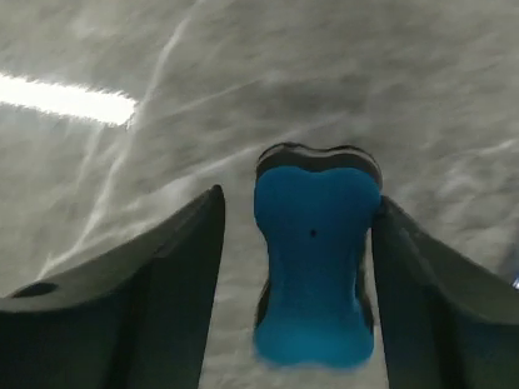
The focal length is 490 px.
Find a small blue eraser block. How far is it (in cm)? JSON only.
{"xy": [313, 269], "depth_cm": 13.9}
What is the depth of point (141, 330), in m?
0.081
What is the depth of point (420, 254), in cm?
9.6
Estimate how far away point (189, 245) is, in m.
0.108
